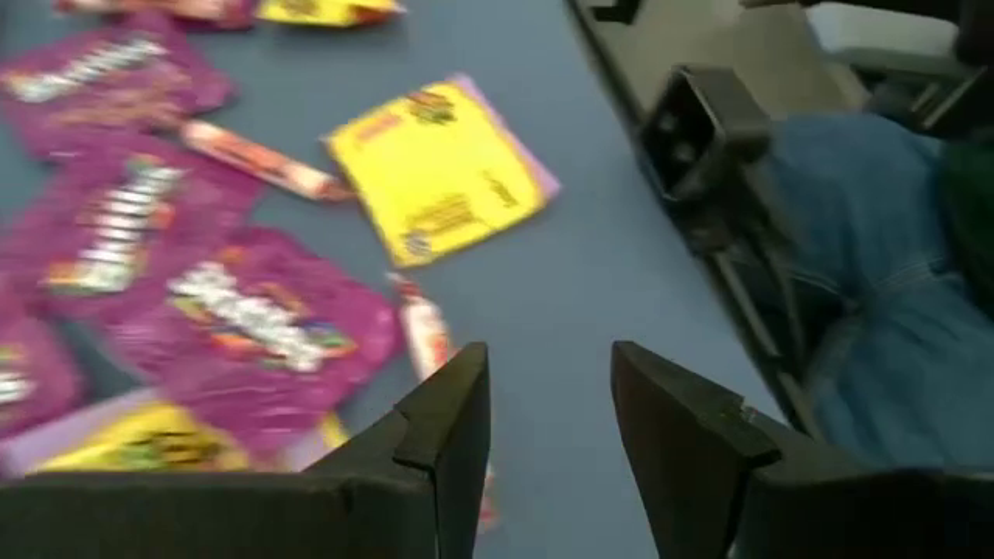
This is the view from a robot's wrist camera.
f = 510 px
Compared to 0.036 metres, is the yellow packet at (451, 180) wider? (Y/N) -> Y
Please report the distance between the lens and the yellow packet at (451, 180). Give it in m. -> The picture puts the yellow packet at (451, 180) at a depth of 0.215 metres.
